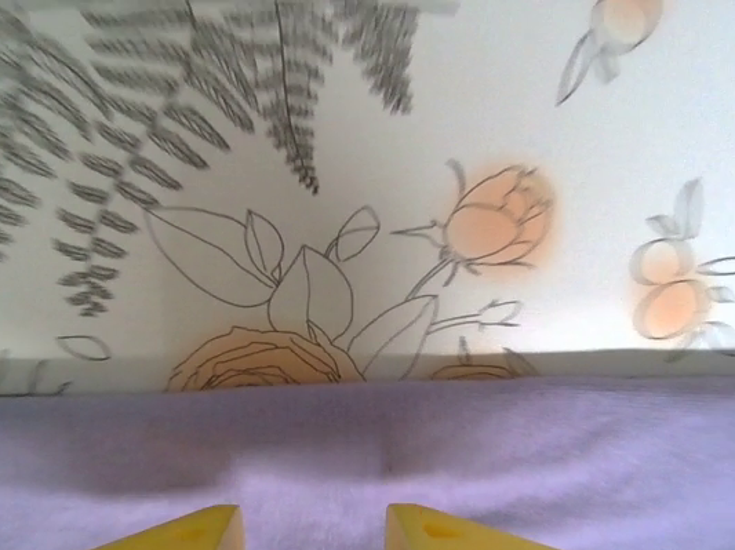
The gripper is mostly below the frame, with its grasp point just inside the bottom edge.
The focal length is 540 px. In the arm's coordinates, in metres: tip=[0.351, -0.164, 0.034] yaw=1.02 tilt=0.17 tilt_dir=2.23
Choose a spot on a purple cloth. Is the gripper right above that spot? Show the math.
Purple cloth: at (315, 470)
Where the gripper would land: (311, 493)
Offset right in the image ≈ 0.000 m
Offset up in the image ≈ 0.005 m
Image right, in the arm's axes = (cos(yaw), sin(yaw)) = (cos(1.02), sin(1.02)) = (0.523, 0.852)
Image up, in the arm's axes = (-sin(yaw), cos(yaw)) = (-0.852, 0.523)
Move = offset right · image right + offset up · image up = 0.000 · (0.523, 0.852) + 0.005 · (-0.852, 0.523) = (-0.004, 0.003) m
New position = tip + move = (0.351, -0.164) + (-0.004, 0.003) = (0.347, -0.161) m
Length of the move = √((-0.004)² + 0.003²) = 0.005 m
Lined up (within 0.02 m)? 0.005 < 0.02, so yes
